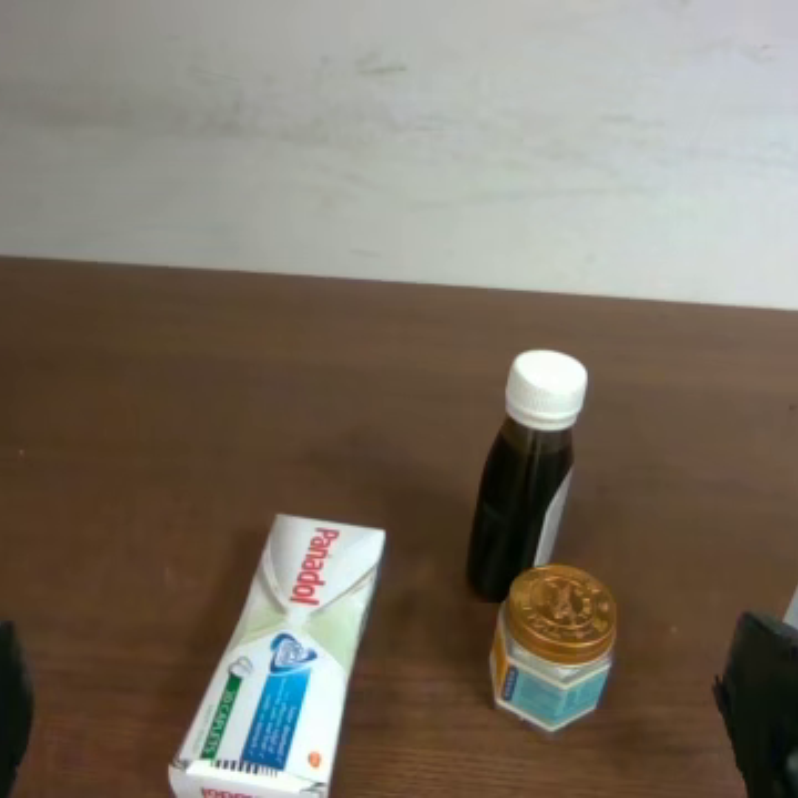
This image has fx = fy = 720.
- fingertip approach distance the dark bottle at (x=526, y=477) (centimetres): 18.1
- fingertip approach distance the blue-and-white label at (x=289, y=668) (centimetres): 12.0
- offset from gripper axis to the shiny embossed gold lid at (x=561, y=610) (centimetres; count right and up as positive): +6.6, -11.4
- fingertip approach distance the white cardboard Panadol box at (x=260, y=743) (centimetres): 9.0
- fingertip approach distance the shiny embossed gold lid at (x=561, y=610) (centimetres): 13.3
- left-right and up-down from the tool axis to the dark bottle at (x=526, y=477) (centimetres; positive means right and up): +5.9, -8.7
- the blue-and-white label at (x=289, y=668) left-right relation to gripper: left
